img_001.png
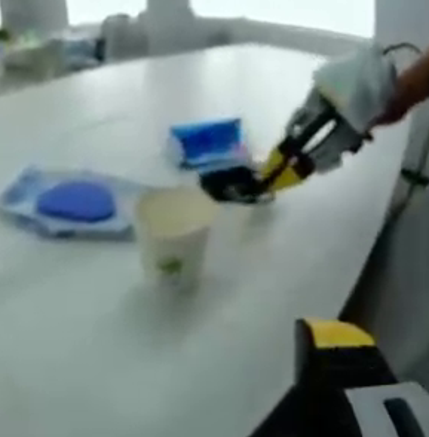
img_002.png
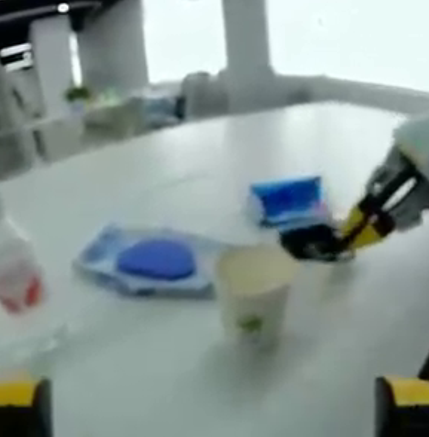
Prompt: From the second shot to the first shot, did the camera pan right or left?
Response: Right

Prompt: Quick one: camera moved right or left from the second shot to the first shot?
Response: Right

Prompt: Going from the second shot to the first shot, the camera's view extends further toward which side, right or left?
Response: Right

